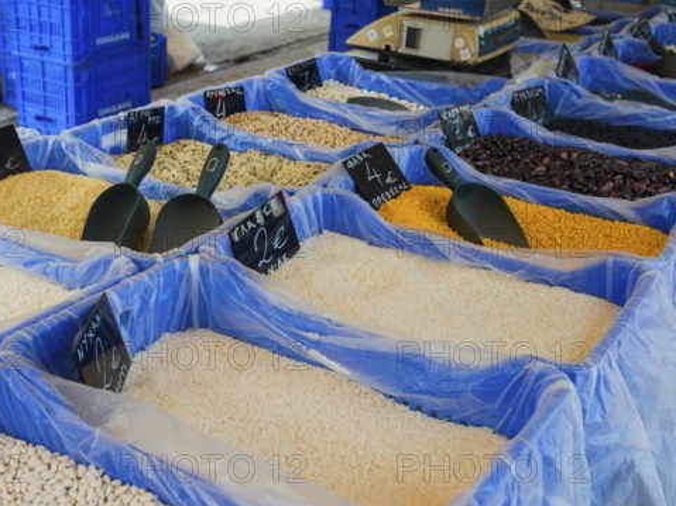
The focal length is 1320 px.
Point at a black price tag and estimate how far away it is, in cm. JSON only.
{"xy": [102, 350], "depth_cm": 182.4}
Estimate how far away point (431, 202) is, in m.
2.457
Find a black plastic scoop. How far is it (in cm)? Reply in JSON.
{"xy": [191, 207], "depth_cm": 223.9}
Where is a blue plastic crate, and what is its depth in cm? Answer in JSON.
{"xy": [81, 88], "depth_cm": 357.4}
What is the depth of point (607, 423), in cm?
182.6
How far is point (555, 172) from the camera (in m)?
2.592
